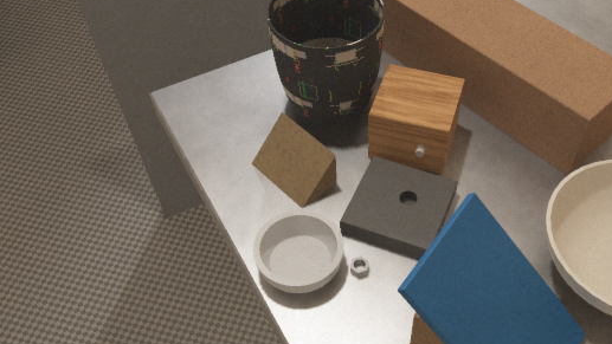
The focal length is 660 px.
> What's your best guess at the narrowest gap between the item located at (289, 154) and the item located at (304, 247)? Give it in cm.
2.1 centimetres.
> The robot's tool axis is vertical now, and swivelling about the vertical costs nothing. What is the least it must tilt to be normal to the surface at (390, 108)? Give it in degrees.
0°.
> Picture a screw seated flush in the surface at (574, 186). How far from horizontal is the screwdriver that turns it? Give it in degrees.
17°.
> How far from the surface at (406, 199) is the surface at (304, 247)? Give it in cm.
9.1 centimetres.
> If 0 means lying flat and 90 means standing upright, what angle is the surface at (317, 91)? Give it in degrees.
85°.
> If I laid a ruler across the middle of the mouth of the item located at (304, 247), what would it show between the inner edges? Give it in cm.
5.6 centimetres.
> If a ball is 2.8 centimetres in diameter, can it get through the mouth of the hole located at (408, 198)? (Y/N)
N.
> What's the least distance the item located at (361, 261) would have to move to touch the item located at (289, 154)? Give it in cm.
6.5 centimetres.
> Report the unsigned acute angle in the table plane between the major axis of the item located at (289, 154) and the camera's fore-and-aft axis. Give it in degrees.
37°.
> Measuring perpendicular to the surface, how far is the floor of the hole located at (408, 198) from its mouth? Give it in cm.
0.9 centimetres.
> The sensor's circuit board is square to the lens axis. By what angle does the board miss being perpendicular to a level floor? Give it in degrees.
50°.
